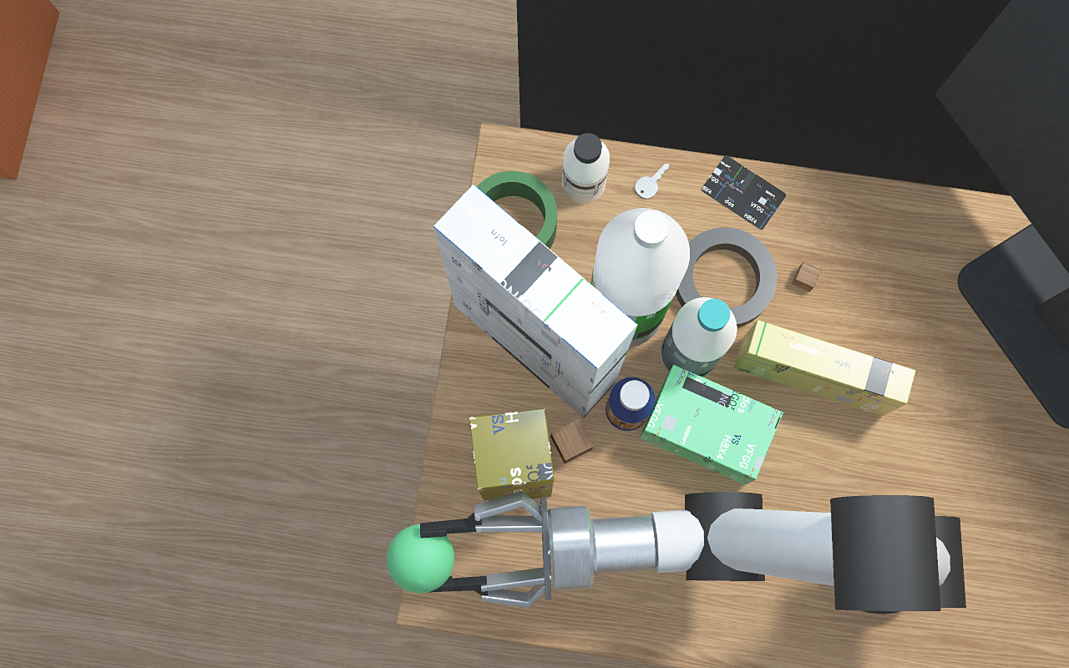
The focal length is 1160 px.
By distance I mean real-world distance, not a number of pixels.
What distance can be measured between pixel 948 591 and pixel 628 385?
0.364m

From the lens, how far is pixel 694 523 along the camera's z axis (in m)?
1.128

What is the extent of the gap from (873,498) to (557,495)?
1.575 feet

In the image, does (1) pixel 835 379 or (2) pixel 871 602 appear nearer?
(2) pixel 871 602

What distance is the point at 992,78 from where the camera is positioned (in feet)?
3.912

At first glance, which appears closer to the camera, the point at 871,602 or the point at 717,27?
the point at 871,602

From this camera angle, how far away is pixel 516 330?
115.1 centimetres

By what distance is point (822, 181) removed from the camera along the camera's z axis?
1359 mm

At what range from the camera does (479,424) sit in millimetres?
1091

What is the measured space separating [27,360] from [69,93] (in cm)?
55.0

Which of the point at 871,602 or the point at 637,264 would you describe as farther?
the point at 637,264

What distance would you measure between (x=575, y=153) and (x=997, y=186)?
1217 mm

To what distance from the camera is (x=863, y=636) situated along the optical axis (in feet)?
4.094

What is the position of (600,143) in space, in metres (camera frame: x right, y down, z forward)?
(0.071, -0.205, 1.247)

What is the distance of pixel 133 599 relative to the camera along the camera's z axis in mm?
2130

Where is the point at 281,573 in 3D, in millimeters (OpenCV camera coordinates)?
(-468, 442, 2140)

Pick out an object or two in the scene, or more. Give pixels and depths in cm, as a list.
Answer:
- ball [419,560]: 110.9 cm
- cube [806,276]: 131.1 cm

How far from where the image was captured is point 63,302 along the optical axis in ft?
7.384
